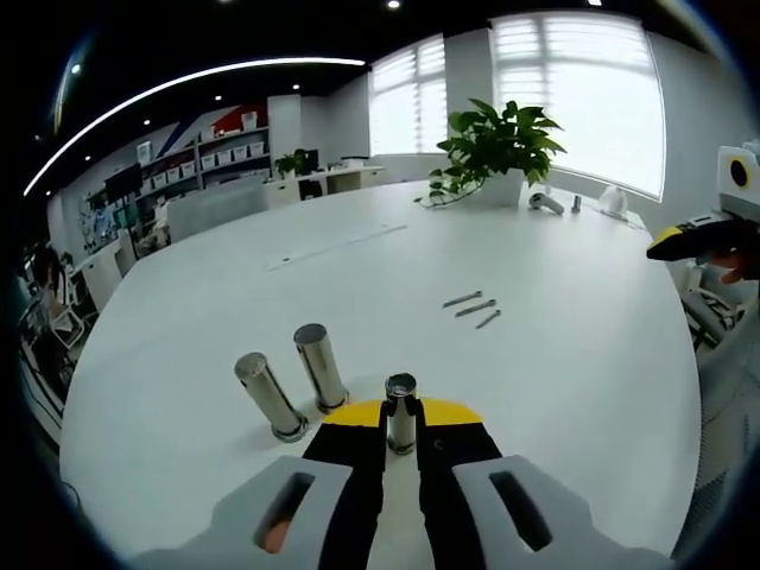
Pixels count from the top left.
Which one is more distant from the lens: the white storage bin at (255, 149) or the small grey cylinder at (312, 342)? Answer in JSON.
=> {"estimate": "white storage bin"}
